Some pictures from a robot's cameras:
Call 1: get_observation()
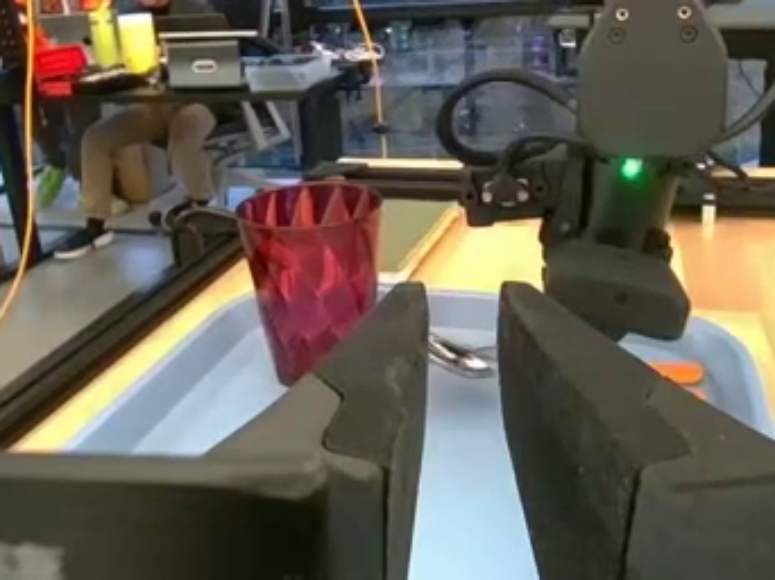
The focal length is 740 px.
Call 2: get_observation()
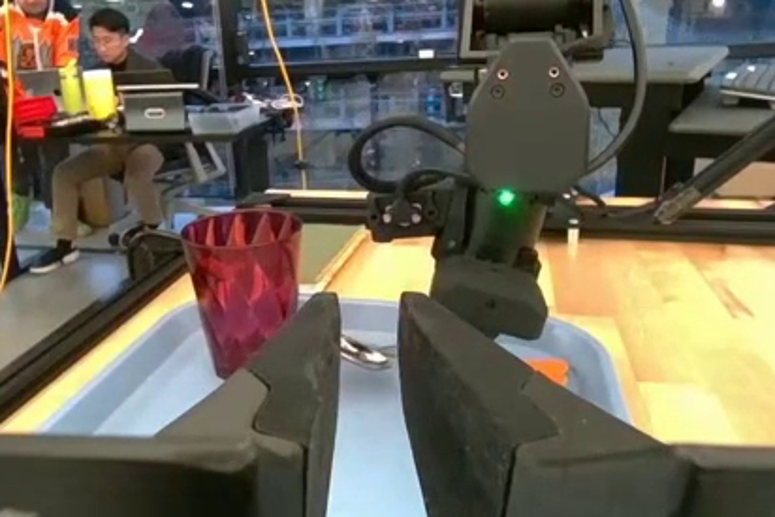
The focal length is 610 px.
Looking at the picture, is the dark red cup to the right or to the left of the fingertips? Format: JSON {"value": "left"}
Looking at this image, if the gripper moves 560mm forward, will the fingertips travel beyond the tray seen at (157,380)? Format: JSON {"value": true}
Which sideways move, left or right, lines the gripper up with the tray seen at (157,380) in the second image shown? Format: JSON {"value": "left"}
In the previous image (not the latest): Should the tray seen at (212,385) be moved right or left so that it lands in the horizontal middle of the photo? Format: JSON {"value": "right"}
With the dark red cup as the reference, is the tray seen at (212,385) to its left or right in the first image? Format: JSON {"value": "left"}
